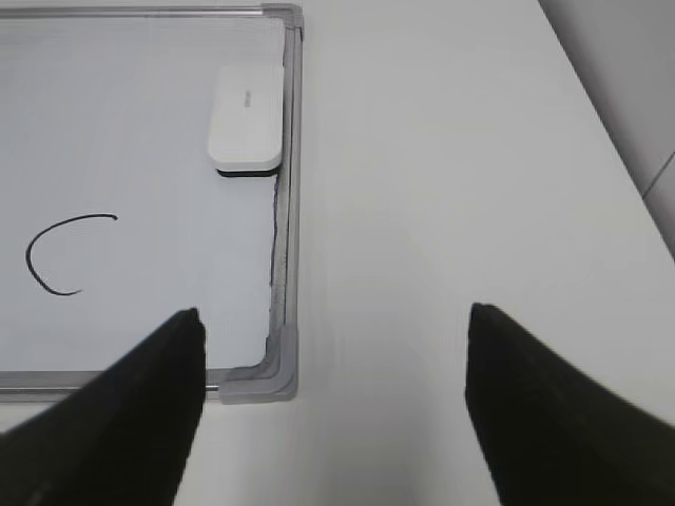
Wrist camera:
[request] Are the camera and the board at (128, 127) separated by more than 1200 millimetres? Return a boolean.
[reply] False
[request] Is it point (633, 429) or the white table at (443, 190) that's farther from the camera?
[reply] Probably the white table at (443, 190).
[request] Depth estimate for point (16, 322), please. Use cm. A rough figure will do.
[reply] It's roughly 36 centimetres from the lens.
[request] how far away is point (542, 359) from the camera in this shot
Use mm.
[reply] It's about 94 millimetres away.
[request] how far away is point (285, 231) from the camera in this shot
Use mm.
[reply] Around 406 millimetres.
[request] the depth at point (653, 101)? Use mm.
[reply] Close to 457 millimetres.
